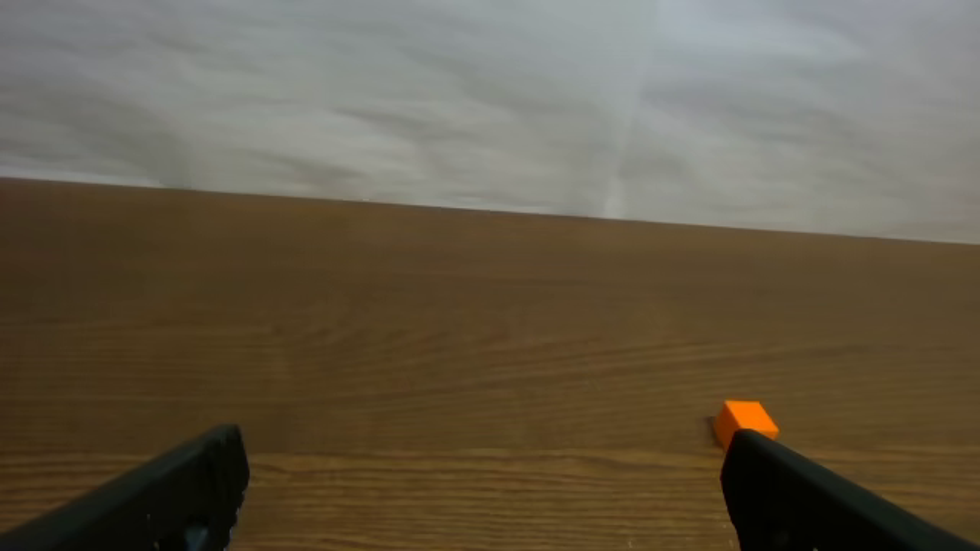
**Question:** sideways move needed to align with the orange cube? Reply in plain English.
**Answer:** My estimate is 0.165 meters to the right.

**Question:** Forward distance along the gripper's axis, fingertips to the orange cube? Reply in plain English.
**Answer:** Something like 0.195 meters.

